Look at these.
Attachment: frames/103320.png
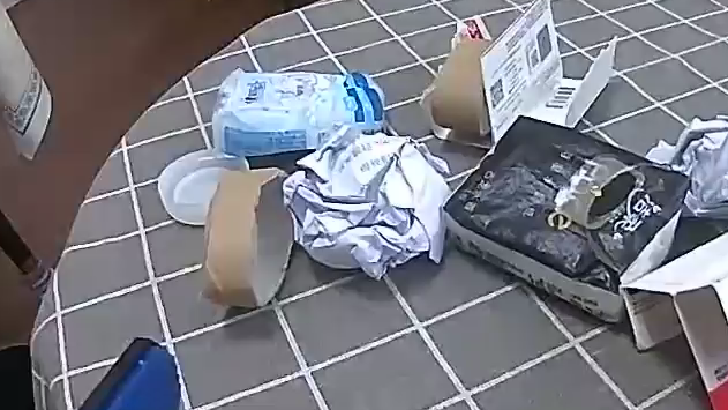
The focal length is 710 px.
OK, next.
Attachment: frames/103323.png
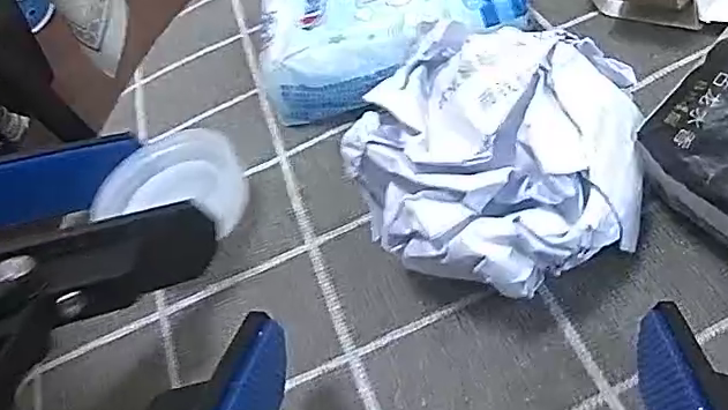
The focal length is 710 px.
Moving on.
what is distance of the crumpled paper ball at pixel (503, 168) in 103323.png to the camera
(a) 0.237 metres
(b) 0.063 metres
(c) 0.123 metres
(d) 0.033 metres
(c)
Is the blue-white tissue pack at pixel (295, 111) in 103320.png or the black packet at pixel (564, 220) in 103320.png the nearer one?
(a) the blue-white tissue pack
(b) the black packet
(b)
